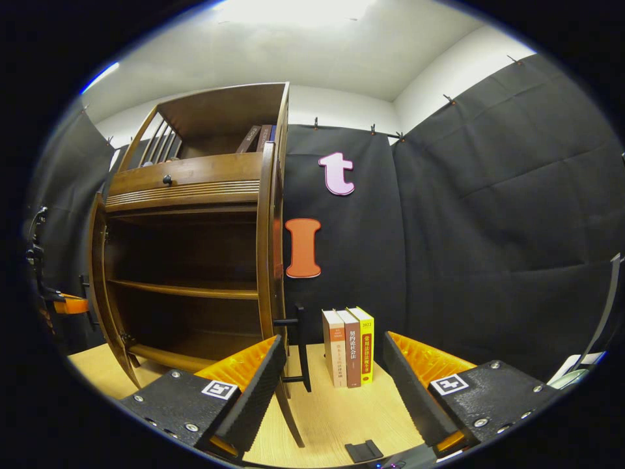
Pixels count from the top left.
<question>Depth of point (455, 329) from the viewer?</question>
<answer>About 0.649 meters</answer>
<question>Distance of point (461, 168) from the lens?</question>
<answer>About 0.714 meters</answer>
<question>How much greater is the camera distance to point (404, 299) than to point (492, 212)?</question>
<answer>About 0.418 meters</answer>
<question>What's the depth to point (273, 131)?</question>
<answer>About 0.742 meters</answer>
